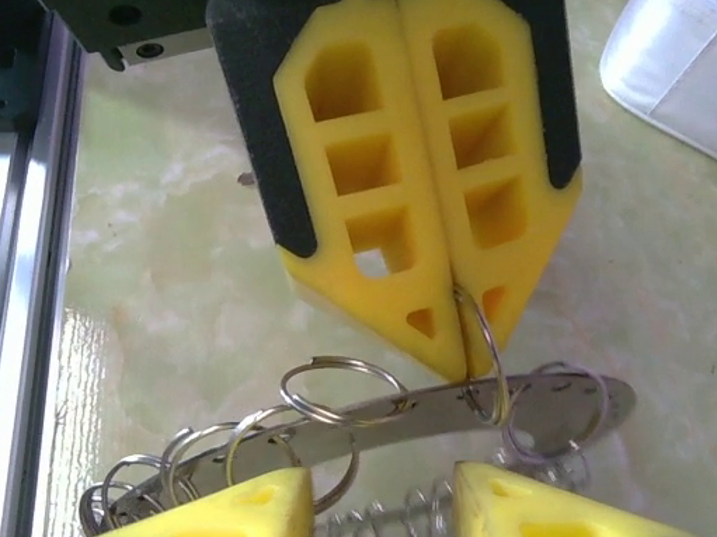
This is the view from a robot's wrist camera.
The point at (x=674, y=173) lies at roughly 36.0 centimeters from the camera.
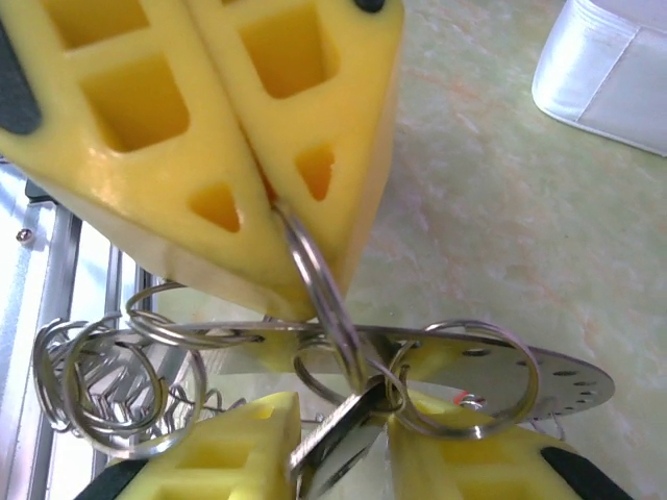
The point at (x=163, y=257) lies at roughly 5.2 centimeters from the camera.
